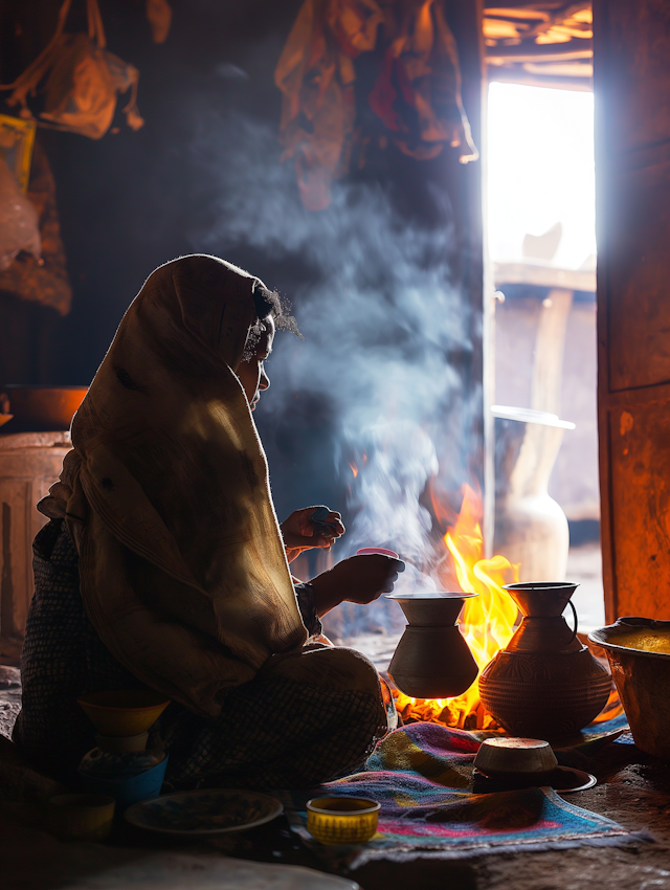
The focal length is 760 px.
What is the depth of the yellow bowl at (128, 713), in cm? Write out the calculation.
Endpoints: (76, 700), (170, 700)
Actual span ≈ 25.0 cm
Span in pixels = 170 − 76 = 94 px
Depth = focal length × actual span / span in pixels = 760 × 25.0 / 94 = 202.1 cm
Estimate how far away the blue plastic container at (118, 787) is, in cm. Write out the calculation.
Endpoints: (81, 783), (166, 768)
Actual span ≈ 23.0 cm
Span in pixels = √((166 − 81)² + (783 − 768)²) = 86 px
Depth = focal length × actual span / span in pixels = 760 × 23.0 / 86 = 203.3 cm
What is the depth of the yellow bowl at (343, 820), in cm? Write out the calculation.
Endpoints: (307, 820), (378, 820)
Actual span ≈ 18.2 cm
Span in pixels = 378 − 307 = 71 px
Depth = focal length × actual span / span in pixels = 760 × 18.2 / 71 = 194.8 cm
